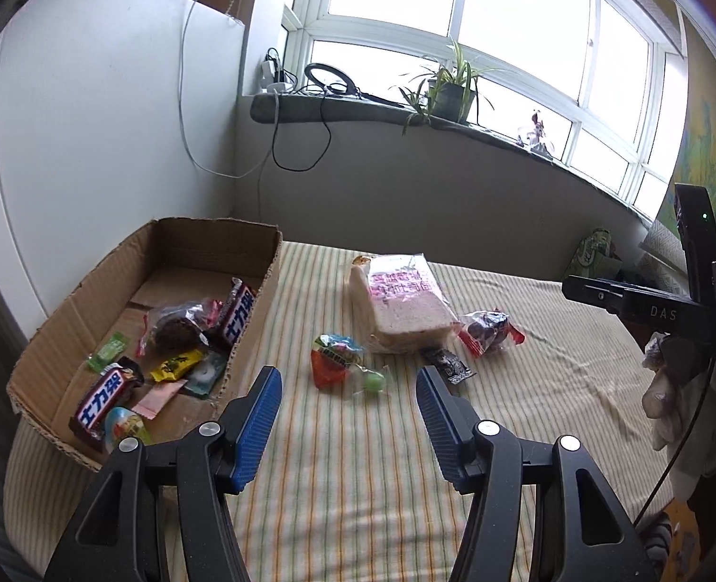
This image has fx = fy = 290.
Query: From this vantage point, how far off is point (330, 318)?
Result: 28 cm
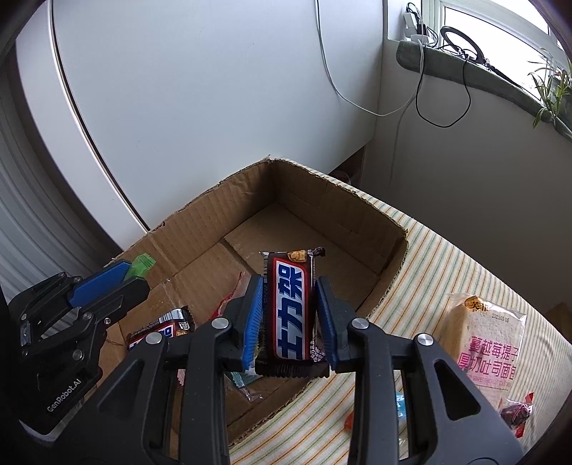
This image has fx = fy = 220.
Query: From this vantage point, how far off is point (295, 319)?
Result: 10 cm
